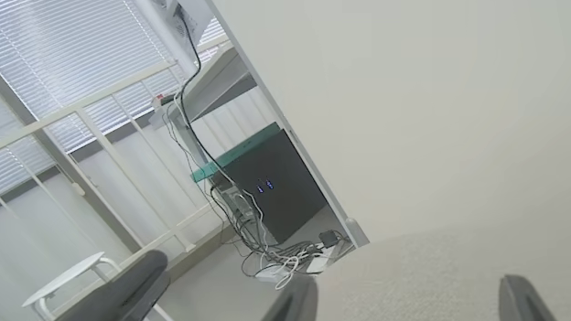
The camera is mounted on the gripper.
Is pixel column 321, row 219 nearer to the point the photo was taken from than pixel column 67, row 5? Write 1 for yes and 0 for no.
1

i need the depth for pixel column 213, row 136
approx. 2.76 metres

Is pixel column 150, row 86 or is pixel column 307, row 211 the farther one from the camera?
pixel column 150, row 86

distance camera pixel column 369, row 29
approx. 0.84 metres

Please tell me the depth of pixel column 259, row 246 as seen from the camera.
approx. 2.31 metres

